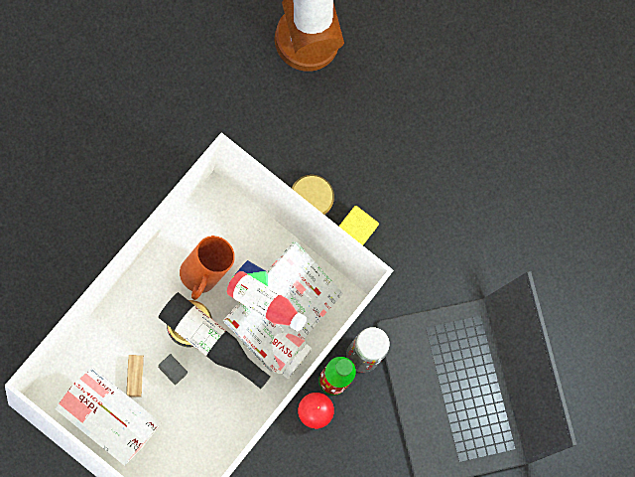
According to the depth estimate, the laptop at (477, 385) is 3.6 meters from the camera.
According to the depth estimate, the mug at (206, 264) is 3.6 meters from the camera.
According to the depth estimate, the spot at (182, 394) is 3.6 meters from the camera.
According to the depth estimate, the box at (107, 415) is 3.4 meters from the camera.
